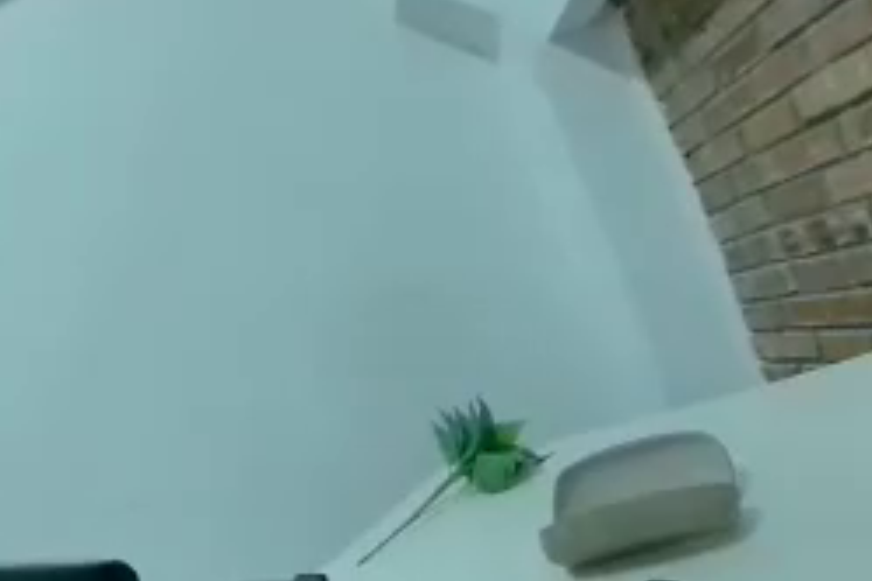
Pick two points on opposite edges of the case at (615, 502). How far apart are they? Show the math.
Physical span ≈ 14.9 cm
Edge pixels: (551, 518), (732, 474)
Span in the image = √((732 − 551)² + (518 − 474)²) = 186 px
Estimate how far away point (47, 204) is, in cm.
89.9
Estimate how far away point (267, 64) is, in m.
0.976
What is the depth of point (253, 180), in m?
0.960
